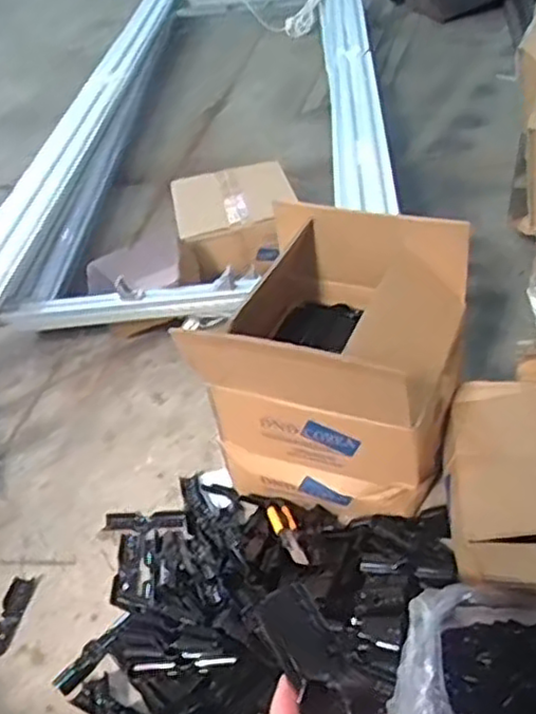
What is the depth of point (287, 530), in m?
1.05
